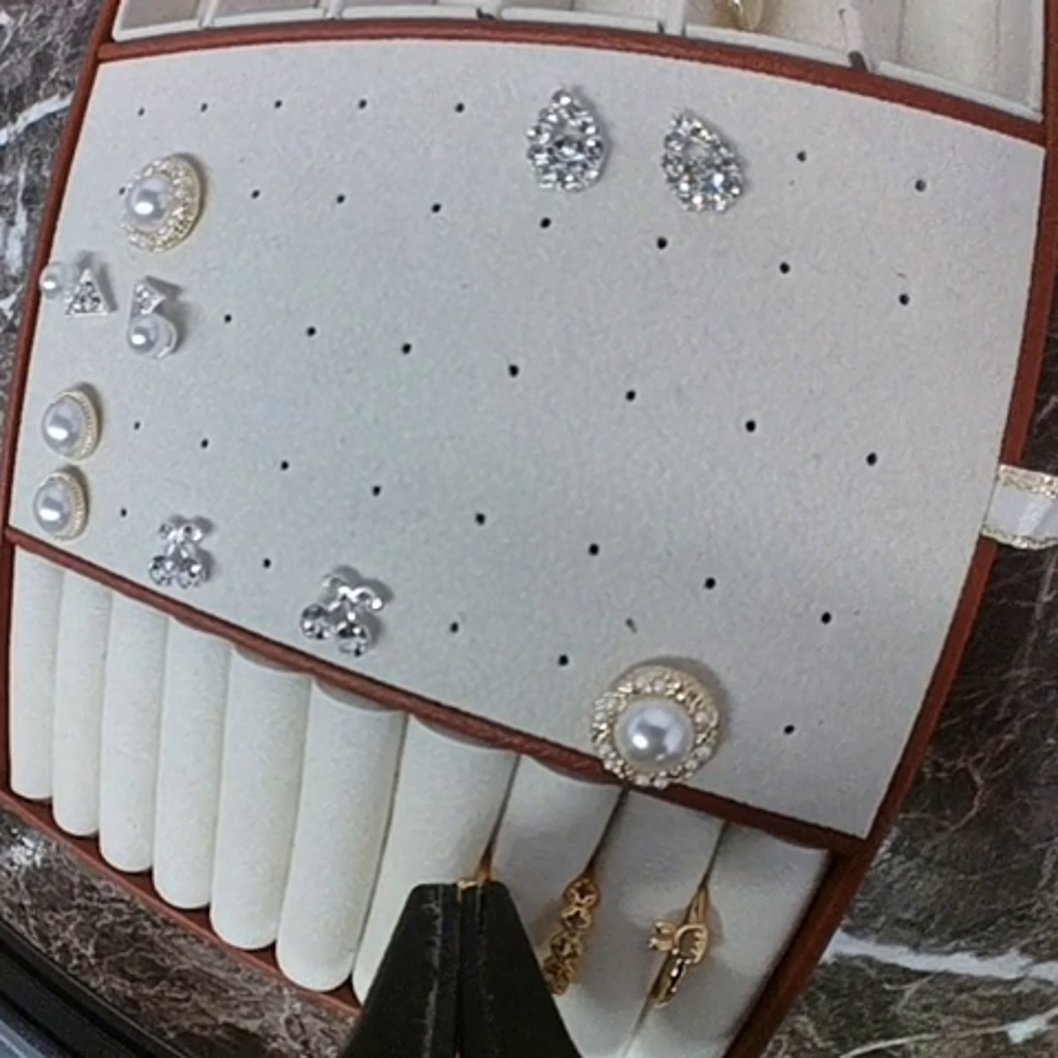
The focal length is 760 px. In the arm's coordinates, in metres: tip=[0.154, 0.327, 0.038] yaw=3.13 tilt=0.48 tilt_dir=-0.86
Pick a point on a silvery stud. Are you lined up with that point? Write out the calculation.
Silvery stud: at (567, 148)
Spot straight below the gripper: (469, 895)
Error right in the picture ≈ 0.014 m
Error up in the picture ≈ 0.099 m
Picture right, in the arm's axes = (cos(yaw), sin(yaw)) = (cos(3.13), sin(3.13)) = (-1.000, 0.012)
Picture up, in the arm's axes = (-sin(yaw), cos(yaw)) = (-0.012, -1.000)
Move = error right × picture right + error up × picture up = 0.014 × (-1.000, 0.012) + 0.099 × (-0.012, -1.000) = (-0.015, -0.099) m
New position = tip + move = (0.154, 0.327) + (-0.015, -0.099) = (0.139, 0.228) m
Length of the move = √((-0.015)² + (-0.099)²) = 0.100 m
Lined up (within 0.02 m)? 0.100 ≥ 0.02, so no
